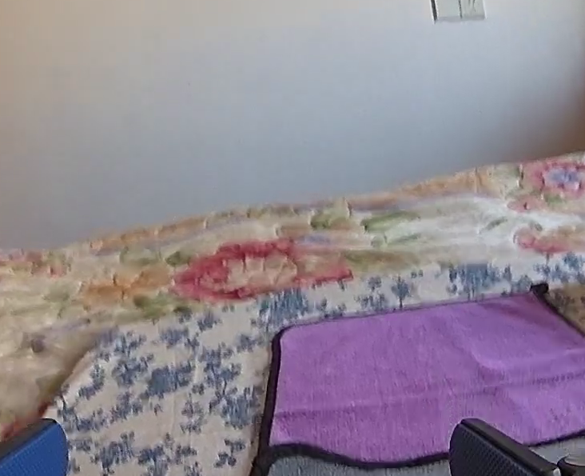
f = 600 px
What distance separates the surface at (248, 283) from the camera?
82.4 cm.
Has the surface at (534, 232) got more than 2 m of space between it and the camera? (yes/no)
No.
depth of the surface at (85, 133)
176.4 cm.
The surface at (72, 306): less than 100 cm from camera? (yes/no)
Yes.
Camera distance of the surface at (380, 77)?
177.3 cm.
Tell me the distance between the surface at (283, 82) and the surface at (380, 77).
29.8 cm.
